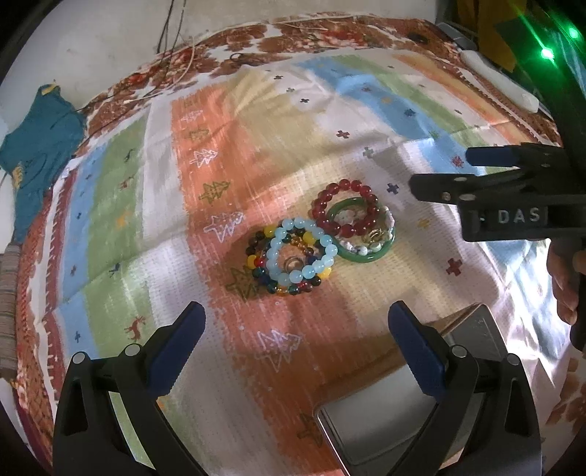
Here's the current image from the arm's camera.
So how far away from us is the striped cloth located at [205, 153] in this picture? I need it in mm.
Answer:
Approximately 289 millimeters
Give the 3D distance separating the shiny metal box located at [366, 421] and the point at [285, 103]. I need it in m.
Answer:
Approximately 0.424 meters
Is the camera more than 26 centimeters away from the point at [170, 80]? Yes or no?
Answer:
Yes
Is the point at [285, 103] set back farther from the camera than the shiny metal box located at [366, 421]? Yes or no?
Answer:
Yes
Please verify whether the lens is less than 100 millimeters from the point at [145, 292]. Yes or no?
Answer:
No
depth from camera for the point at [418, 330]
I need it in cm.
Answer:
Approximately 7.9 centimeters
